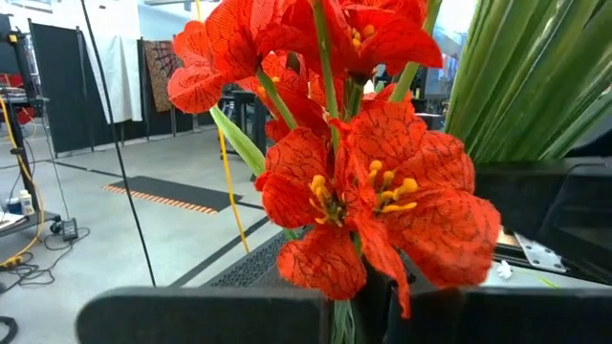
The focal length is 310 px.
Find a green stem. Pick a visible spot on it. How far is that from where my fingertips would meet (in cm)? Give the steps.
Where the fingertips would meet: at (337, 229), depth ~ 11.0 cm
Green stem: at (266, 81), depth ~ 9.7 cm
Ahead = object depth - fingertip depth = 9.7 - 11.0 = -1.3 cm
Right of the fingertips ~ -2.3 cm
Down from the fingertips ~ -4.8 cm
Total distance = sqrt(ahead**2 + right**2 + down**2) = sqrt((-1.3)**2 + (-2.3)**2 + (-4.8)**2) = 5.5 cm
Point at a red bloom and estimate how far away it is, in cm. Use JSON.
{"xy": [377, 34], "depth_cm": 8.8}
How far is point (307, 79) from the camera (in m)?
0.103
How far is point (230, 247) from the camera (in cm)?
226.2
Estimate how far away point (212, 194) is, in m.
3.225
